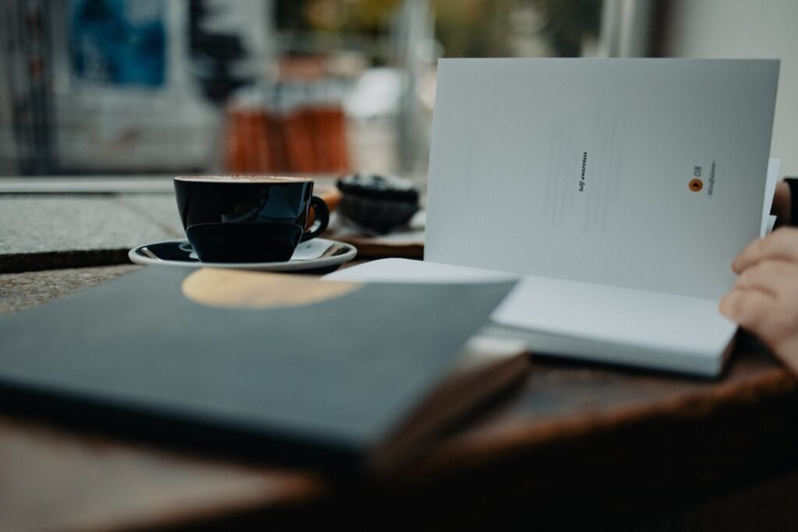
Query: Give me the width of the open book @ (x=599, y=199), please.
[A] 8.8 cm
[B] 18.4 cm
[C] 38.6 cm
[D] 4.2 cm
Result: B
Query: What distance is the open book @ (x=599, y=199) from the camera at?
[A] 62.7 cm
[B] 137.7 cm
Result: A
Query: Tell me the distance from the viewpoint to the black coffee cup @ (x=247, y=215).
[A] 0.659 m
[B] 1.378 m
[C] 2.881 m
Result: A
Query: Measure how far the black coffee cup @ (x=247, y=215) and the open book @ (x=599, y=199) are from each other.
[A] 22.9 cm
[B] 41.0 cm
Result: A
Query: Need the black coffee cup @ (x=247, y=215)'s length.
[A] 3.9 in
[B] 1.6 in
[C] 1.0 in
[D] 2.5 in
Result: A
